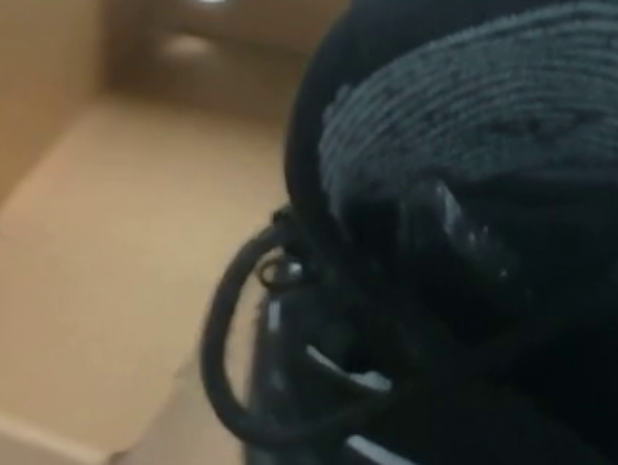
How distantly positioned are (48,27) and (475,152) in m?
0.47

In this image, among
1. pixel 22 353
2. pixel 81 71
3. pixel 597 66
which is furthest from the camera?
pixel 81 71

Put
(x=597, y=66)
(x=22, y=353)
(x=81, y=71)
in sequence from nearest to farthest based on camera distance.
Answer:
(x=597, y=66) < (x=22, y=353) < (x=81, y=71)

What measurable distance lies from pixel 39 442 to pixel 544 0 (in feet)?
0.80

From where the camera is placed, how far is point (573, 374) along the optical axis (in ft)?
0.51

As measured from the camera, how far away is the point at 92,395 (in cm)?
51.3

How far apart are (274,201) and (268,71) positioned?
97mm

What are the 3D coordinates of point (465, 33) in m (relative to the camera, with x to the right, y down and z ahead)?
(0.020, -0.025, 0.150)

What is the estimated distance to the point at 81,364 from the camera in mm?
525

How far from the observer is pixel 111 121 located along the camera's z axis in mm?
634

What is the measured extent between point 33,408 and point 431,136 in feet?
1.29

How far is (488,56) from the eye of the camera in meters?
0.15

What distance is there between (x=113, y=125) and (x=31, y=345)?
0.477 feet

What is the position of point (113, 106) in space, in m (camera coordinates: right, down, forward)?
(-0.105, -0.067, 0.642)

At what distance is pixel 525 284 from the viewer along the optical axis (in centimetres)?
15.9

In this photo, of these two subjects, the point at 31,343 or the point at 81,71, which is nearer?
the point at 31,343

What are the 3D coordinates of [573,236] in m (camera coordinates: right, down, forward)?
(0.036, 0.000, 0.160)

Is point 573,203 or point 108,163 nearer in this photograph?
point 573,203

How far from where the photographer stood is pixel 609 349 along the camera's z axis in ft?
0.51

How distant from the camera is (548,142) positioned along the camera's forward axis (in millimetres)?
159

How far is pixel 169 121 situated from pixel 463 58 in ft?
1.60

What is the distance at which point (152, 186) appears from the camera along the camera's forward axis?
1.960ft

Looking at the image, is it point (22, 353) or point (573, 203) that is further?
point (22, 353)
